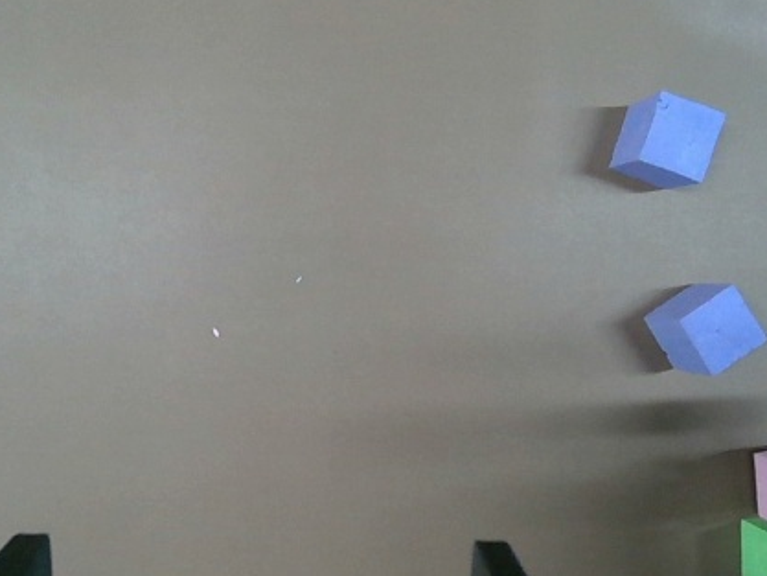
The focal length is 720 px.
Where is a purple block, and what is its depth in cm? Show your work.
Pixel: (672, 133)
Endpoints: (622, 125), (711, 156)
Size in pixels = sqrt((711 - 622)**2 + (156 - 125)**2) = 94 px
True size ~ 7.9 cm
Distance = focal length * true size / size in pixels = 720 * 7.9 / 94 = 60.5 cm
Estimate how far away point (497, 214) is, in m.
0.66
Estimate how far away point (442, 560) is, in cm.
66.9
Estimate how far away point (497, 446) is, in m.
0.67
